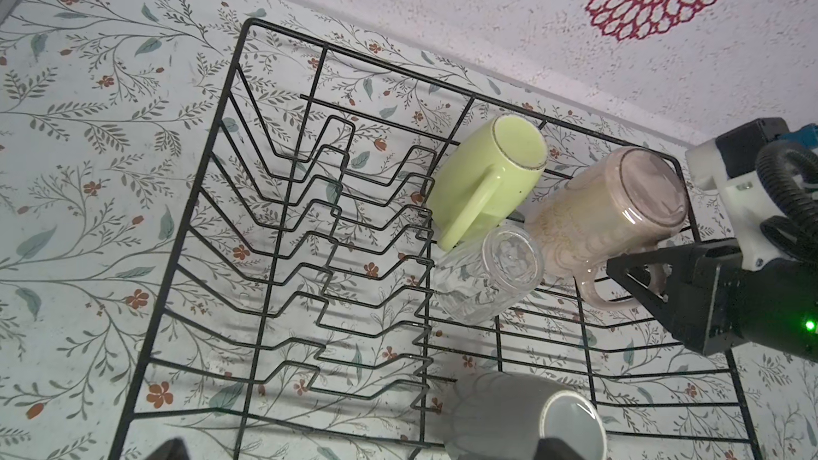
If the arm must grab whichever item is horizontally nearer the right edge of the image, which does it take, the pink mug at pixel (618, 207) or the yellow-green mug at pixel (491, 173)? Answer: the pink mug
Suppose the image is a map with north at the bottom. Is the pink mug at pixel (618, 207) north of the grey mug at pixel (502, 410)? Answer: no
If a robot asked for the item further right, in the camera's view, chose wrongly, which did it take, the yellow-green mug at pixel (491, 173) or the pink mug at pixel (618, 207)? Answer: the yellow-green mug
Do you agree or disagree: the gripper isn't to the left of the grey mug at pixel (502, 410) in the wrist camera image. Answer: disagree
